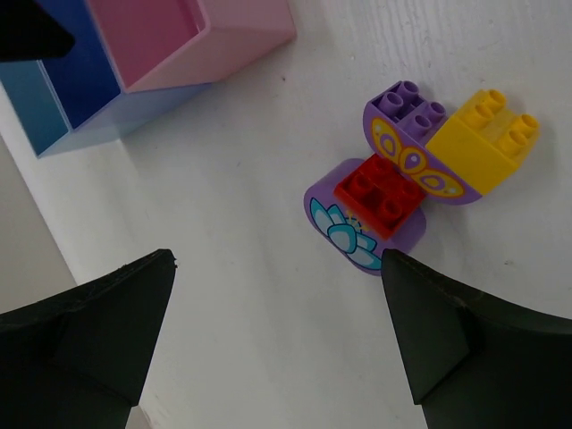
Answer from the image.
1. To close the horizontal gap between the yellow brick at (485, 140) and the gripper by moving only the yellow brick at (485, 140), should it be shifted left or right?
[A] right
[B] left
[B] left
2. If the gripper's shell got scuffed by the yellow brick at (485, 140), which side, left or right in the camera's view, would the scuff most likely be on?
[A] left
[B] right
[B] right
